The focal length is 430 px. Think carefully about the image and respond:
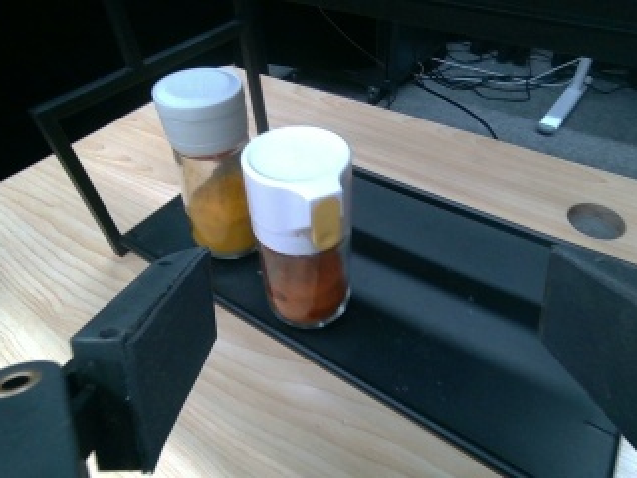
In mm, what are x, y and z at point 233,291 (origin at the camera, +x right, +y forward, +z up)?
(-65, 336, -41)

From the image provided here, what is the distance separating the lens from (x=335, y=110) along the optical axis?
1.814ft

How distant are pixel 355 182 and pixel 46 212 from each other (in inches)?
12.10

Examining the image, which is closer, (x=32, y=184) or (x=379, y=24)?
(x=32, y=184)

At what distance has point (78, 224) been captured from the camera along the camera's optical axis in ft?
1.385

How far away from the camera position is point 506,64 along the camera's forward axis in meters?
2.009

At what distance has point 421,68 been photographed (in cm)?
190.3

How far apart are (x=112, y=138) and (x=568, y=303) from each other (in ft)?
1.809

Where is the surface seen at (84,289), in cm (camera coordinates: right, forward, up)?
(-19.3, 36.4, -4.2)

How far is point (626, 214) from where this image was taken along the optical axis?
392 mm

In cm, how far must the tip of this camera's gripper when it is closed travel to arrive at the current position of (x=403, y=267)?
23.8

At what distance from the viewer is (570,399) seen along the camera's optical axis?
25.9cm

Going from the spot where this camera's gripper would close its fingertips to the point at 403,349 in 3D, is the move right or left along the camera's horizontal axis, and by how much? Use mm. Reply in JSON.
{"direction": "right", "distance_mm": 44}

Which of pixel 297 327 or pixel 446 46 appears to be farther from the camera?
pixel 446 46

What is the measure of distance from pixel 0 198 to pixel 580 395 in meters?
0.548

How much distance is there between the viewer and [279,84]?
24.09 inches

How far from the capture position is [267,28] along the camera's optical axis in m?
1.733

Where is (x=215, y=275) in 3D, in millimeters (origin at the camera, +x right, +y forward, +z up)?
(-81, 348, -29)

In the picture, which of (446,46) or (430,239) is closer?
(430,239)

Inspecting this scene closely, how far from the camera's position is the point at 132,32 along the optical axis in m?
0.321

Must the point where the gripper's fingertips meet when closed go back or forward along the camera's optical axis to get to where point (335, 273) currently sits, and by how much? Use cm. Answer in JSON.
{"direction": "forward", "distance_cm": 15.5}

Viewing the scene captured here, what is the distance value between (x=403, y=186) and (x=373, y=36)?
1.365 meters

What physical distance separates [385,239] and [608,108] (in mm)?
1838

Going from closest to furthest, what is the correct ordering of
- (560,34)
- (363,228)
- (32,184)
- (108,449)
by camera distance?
1. (108,449)
2. (560,34)
3. (363,228)
4. (32,184)

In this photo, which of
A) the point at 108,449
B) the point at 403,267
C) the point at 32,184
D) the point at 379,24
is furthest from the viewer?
the point at 379,24

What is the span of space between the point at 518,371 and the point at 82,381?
0.900 ft

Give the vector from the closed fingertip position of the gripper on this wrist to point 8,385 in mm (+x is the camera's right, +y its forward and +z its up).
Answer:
(-56, -51, -14)
